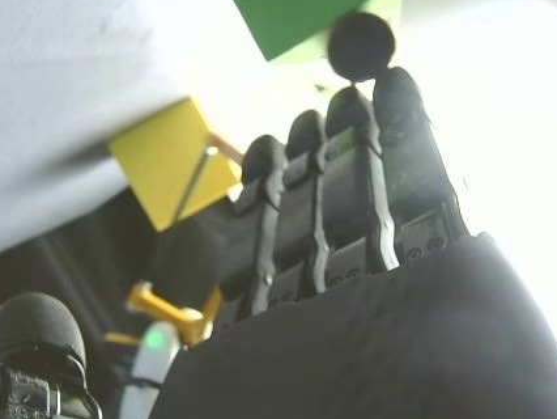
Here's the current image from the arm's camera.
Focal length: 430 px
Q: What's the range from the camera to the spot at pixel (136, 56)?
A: 27.7 centimeters
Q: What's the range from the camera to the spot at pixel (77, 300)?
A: 91.5 centimeters
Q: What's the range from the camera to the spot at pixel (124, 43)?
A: 24.7 centimeters
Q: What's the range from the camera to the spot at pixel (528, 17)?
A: 52.7 centimeters
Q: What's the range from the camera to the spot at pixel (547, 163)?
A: 59.1 centimeters
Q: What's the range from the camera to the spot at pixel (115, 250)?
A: 101.8 centimeters
